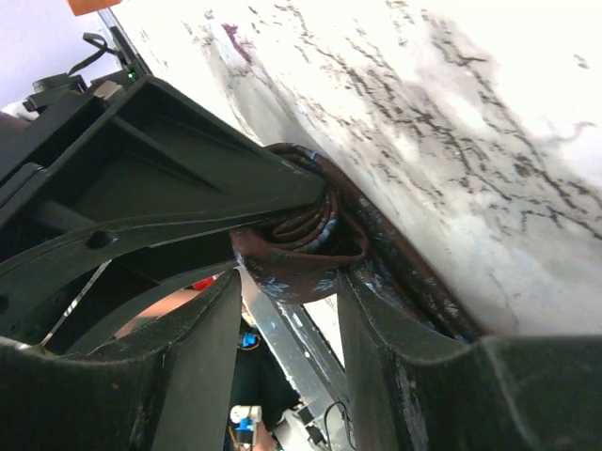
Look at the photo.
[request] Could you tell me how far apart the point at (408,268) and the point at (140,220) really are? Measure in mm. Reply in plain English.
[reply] Roughly 92 mm in a straight line.
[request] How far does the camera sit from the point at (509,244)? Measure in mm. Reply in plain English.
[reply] About 89 mm from the camera.
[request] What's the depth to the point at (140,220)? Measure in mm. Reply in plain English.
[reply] It's roughly 120 mm from the lens.
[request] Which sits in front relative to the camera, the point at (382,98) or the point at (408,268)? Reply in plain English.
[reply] The point at (382,98) is the nearer one.
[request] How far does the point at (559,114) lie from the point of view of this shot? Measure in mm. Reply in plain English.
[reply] The point at (559,114) sits about 65 mm away.
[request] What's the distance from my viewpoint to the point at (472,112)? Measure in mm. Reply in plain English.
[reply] Roughly 80 mm from the viewpoint.
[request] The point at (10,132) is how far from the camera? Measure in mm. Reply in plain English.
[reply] The depth is 139 mm.
